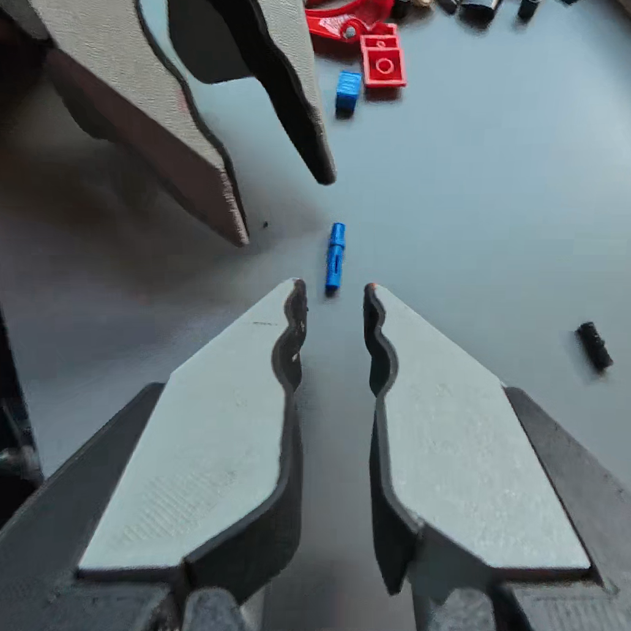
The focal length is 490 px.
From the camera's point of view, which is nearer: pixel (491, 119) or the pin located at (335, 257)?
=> The pin located at (335, 257)
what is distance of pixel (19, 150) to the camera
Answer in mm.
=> 187 mm
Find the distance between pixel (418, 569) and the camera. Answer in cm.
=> 6.9 cm
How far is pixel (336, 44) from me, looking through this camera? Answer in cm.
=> 20.9 cm
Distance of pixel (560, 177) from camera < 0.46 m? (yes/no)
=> Yes
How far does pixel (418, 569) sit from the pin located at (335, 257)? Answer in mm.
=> 114 mm
